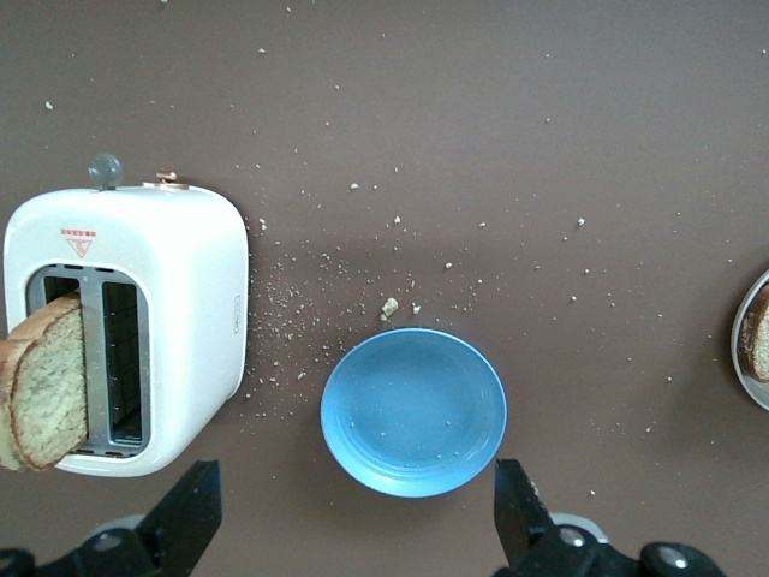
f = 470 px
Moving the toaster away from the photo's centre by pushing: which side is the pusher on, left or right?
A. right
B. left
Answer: A.
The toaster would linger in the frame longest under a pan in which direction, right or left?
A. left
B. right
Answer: A.
